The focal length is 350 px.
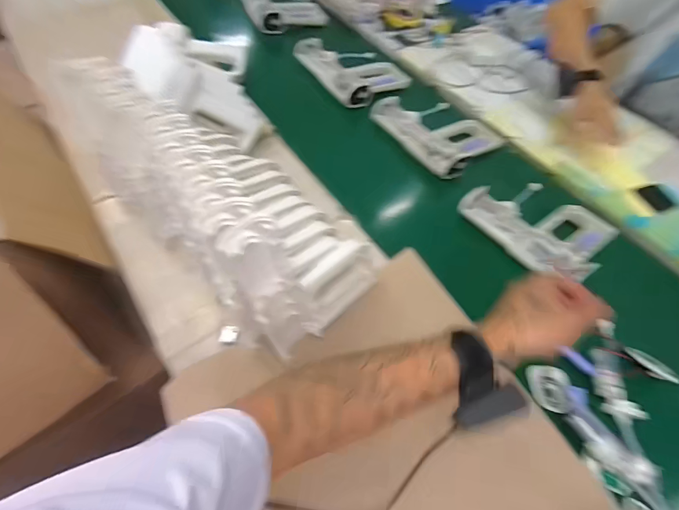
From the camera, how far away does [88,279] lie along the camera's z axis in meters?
0.57

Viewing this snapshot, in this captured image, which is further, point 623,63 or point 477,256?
point 623,63

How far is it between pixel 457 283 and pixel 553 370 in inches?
7.65

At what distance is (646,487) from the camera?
408mm

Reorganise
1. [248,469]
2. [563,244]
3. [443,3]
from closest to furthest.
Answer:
1. [248,469]
2. [563,244]
3. [443,3]

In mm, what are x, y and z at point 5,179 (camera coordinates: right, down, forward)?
(-677, -153, 715)

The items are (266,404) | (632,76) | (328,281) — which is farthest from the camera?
(632,76)

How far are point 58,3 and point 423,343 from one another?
3.754ft

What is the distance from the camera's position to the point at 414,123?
0.71 m

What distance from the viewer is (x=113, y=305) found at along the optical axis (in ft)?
2.06

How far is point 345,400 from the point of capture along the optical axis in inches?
12.06

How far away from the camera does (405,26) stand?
3.100 ft

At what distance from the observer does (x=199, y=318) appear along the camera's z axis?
1.624ft

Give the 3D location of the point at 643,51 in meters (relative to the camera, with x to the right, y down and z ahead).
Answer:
(0.684, -0.457, 0.794)

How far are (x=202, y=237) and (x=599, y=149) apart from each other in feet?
2.49

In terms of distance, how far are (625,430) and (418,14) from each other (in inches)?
41.37

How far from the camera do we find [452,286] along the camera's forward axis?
24.84 inches

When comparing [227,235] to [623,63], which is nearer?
[227,235]

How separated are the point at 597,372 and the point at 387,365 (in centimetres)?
34.0

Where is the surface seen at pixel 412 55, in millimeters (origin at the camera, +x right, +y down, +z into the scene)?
(178, -488, 865)

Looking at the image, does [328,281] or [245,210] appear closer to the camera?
[245,210]

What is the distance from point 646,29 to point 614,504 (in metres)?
0.94

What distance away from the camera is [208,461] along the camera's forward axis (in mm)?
223
